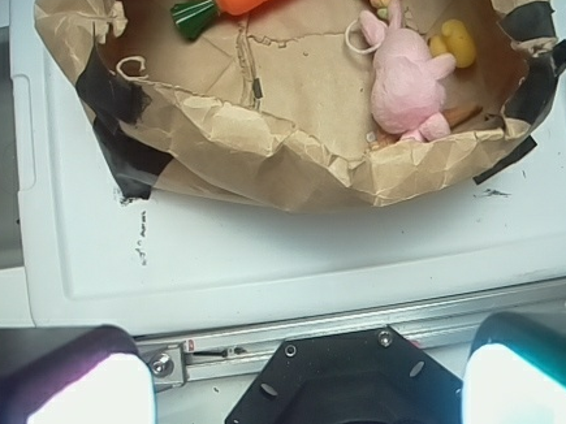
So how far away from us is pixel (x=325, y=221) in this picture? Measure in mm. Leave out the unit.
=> 281
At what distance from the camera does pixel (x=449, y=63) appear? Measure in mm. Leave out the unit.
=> 256
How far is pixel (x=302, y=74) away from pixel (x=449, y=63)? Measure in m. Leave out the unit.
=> 0.093
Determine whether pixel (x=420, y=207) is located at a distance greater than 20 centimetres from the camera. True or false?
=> true
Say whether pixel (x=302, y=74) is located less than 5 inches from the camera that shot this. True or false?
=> false
